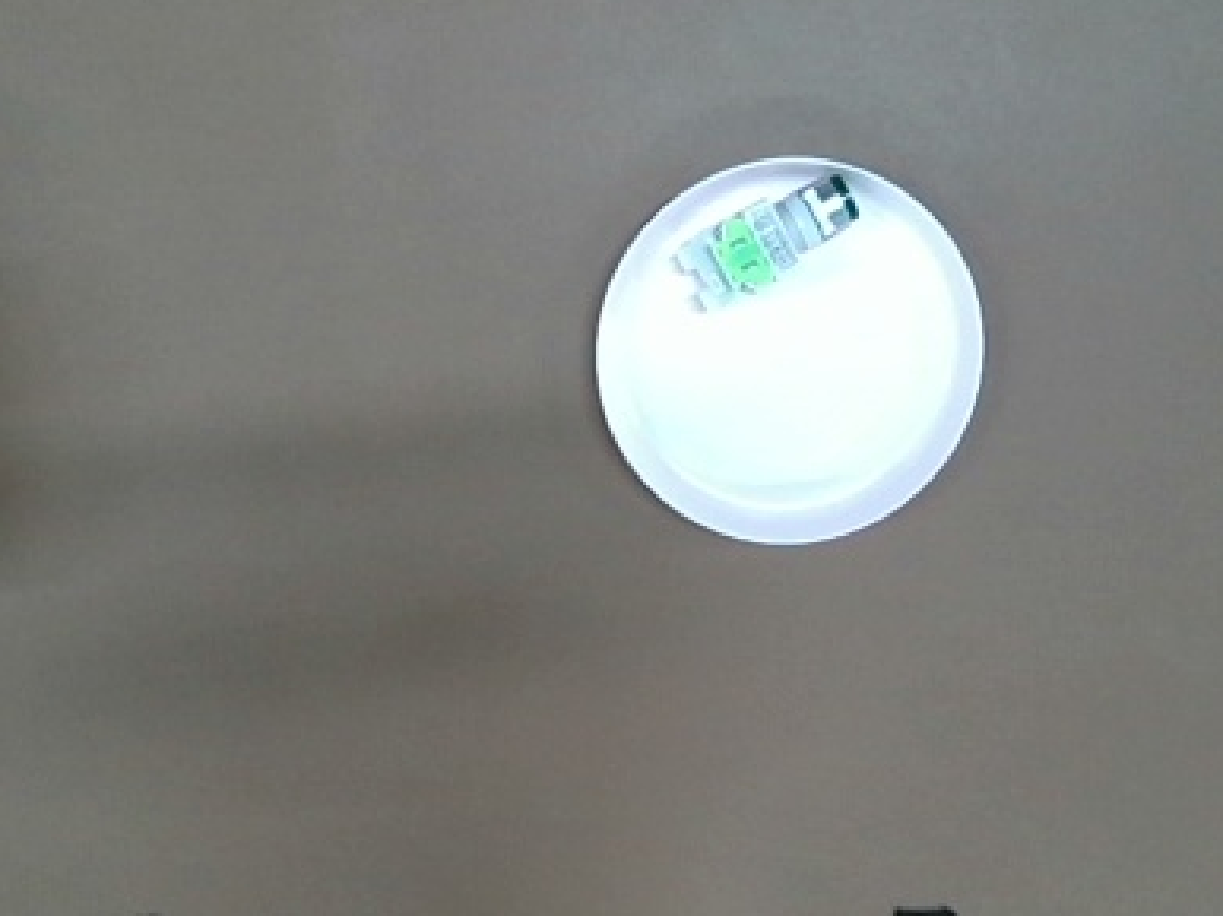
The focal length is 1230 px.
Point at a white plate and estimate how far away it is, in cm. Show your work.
Location: (812, 404)
Edge pixels: (594, 353), (983, 353)
Size in the image = 983 − 594 = 389 px
True size ≈ 18.7 cm
Distance = focal length × true size ÷ size in the image = 1230 × 18.7 ÷ 389 = 59.1 cm
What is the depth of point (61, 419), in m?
0.61
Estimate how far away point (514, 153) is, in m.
0.58
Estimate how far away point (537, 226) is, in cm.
59.0
